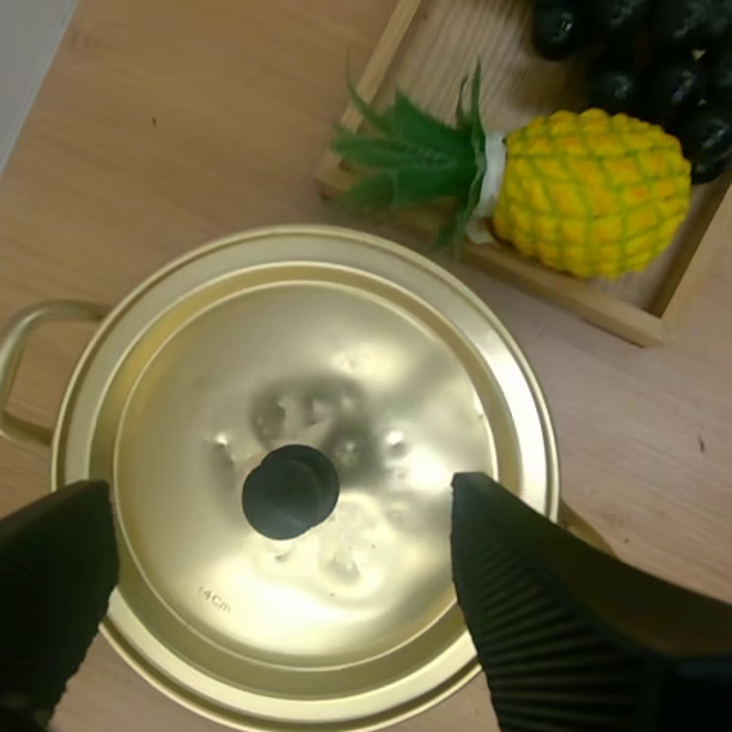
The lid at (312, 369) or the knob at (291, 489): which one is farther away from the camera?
The lid.
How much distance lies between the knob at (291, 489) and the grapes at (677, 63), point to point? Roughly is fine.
20 centimeters.
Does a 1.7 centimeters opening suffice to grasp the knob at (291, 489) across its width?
No.
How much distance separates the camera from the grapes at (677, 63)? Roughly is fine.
21 centimeters.
